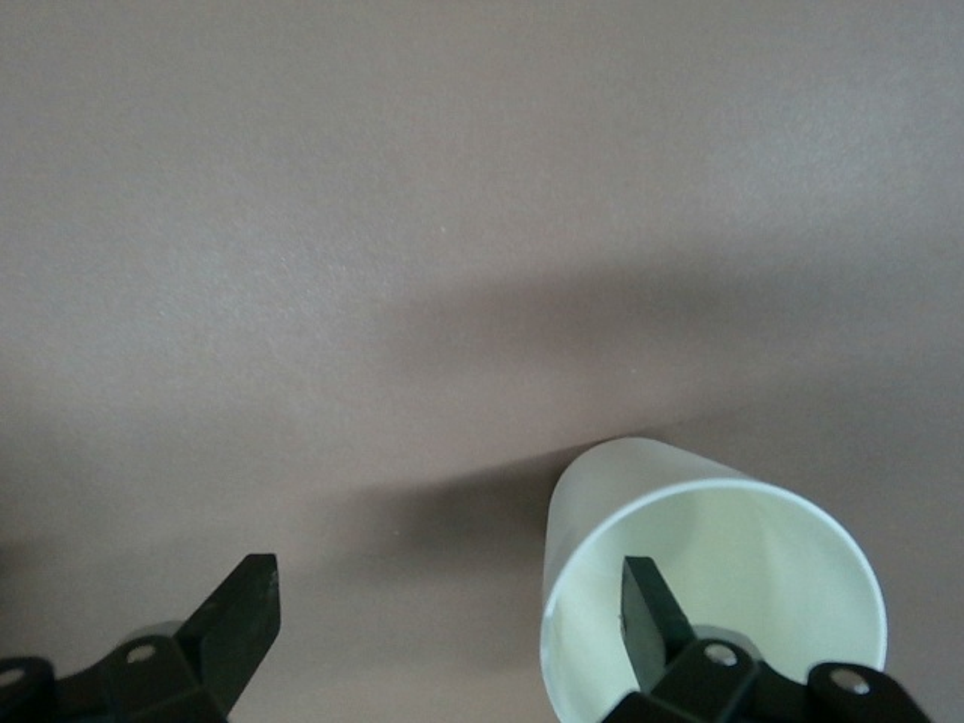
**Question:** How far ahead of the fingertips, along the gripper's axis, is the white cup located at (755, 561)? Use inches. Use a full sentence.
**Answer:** Measured along the approach axis, the fingertips are short of the white cup located at (755, 561) by 0.7in.

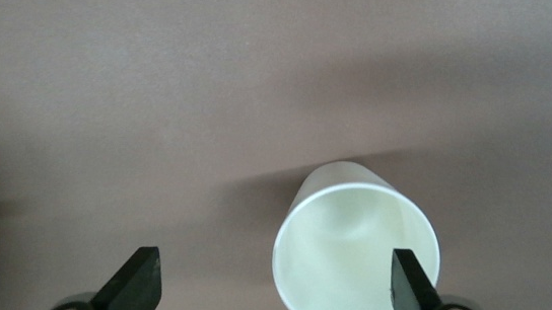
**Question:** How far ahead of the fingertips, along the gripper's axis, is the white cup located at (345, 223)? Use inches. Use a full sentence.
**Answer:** Measured along the approach axis, the fingertips are short of the white cup located at (345, 223) by 3.7in.

